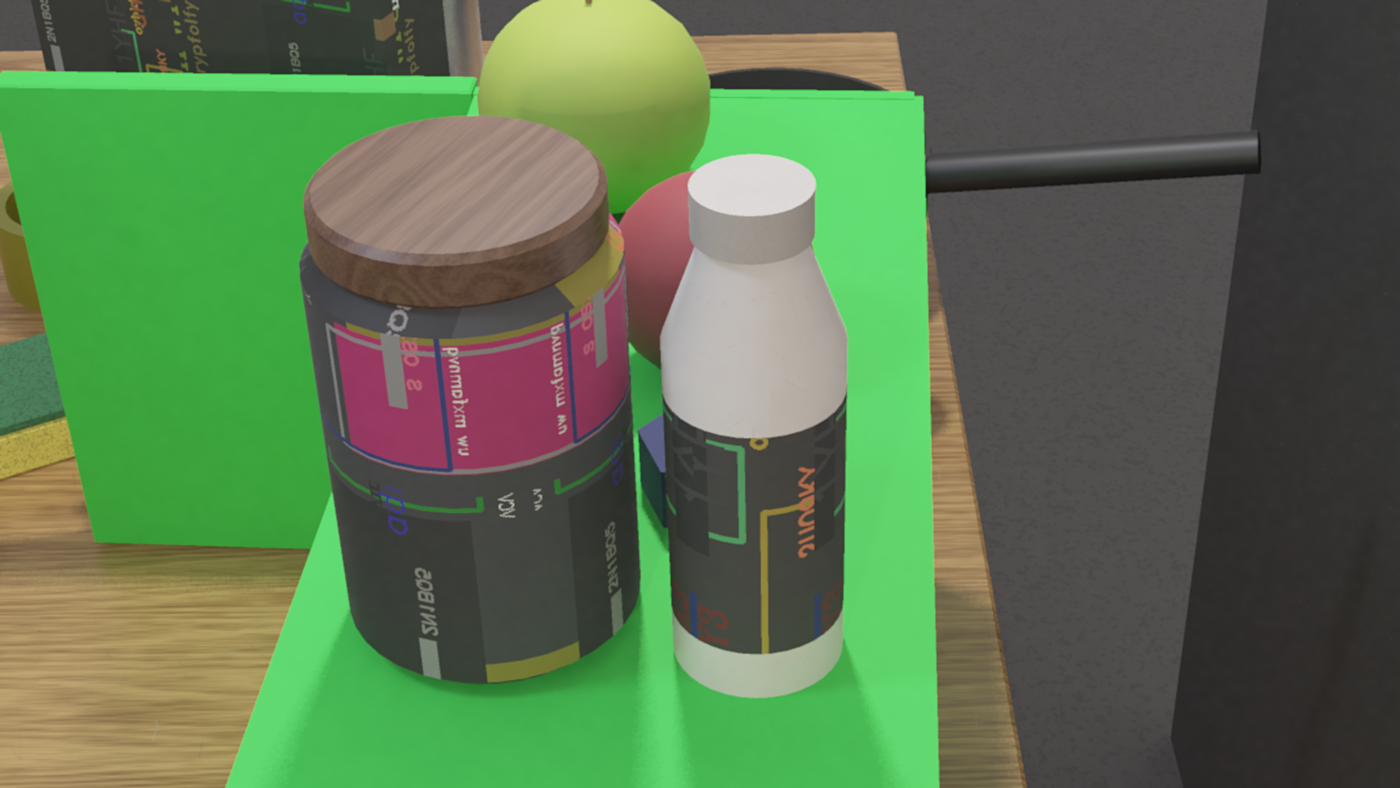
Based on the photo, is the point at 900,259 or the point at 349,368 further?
the point at 900,259

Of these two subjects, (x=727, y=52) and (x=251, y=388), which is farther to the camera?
(x=727, y=52)

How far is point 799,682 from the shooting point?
567 mm

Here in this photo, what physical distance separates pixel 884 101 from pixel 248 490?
35.2 cm

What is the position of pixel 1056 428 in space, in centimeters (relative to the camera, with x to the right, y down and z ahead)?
(36.9, 3.6, 223.5)

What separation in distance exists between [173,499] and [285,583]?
0.215 ft

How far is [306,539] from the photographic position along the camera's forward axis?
100.6 centimetres

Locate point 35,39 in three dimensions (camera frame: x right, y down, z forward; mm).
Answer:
(-953, -508, 3096)

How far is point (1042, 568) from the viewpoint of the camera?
2046 millimetres

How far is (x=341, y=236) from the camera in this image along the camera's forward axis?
1.663ft

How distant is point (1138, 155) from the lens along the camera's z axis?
1.082 m

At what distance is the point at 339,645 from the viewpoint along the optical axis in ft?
1.930

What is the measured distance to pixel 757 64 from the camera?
4.705 feet

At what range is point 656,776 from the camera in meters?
0.543

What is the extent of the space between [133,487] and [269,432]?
76mm

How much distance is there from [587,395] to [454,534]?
48 mm

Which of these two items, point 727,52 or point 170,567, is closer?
point 170,567
